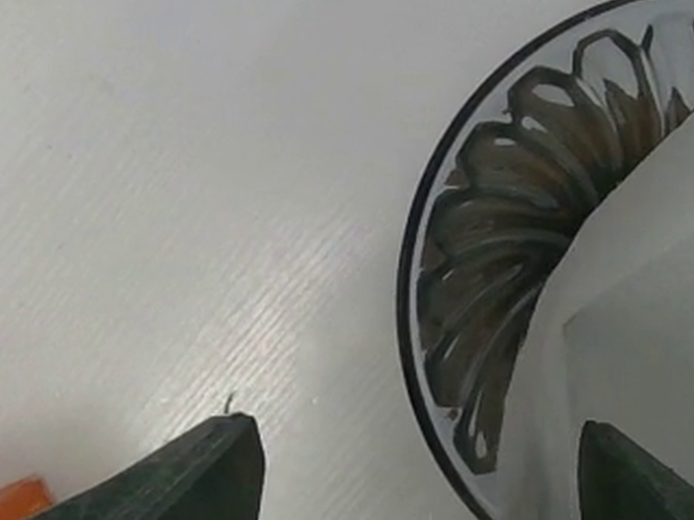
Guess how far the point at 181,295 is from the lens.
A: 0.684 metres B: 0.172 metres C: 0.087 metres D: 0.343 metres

D: 0.343 metres

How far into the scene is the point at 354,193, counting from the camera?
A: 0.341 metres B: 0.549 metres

A: 0.341 metres

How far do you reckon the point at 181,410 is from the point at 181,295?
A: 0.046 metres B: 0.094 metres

A: 0.046 metres

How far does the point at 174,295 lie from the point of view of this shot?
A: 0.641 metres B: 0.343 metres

B: 0.343 metres

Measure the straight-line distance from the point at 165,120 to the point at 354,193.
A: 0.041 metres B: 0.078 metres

B: 0.078 metres

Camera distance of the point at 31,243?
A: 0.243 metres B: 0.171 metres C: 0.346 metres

C: 0.346 metres

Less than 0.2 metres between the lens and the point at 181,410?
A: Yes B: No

B: No

